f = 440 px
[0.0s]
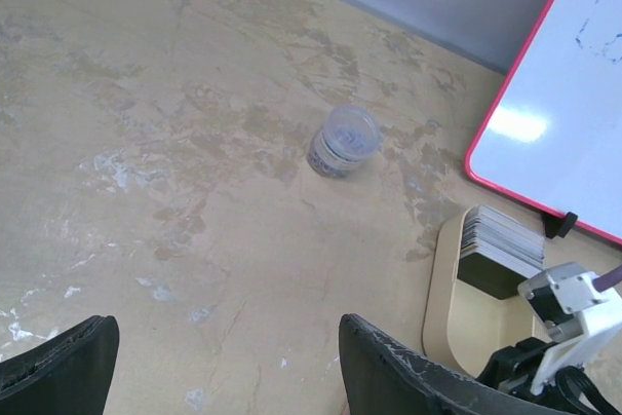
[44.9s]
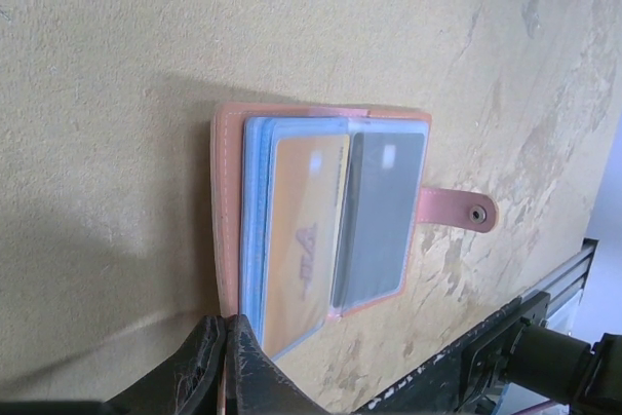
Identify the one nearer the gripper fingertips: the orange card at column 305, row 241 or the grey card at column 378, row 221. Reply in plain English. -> When the orange card at column 305, row 241 and the grey card at column 378, row 221 are compared by distance to the fingertips, the closer is the orange card.
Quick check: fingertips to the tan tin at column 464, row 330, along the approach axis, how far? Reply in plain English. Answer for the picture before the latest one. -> Counting only the direction the gripper points, the tan tin at column 464, row 330 is ahead of the jaw tips by 0.166 metres.
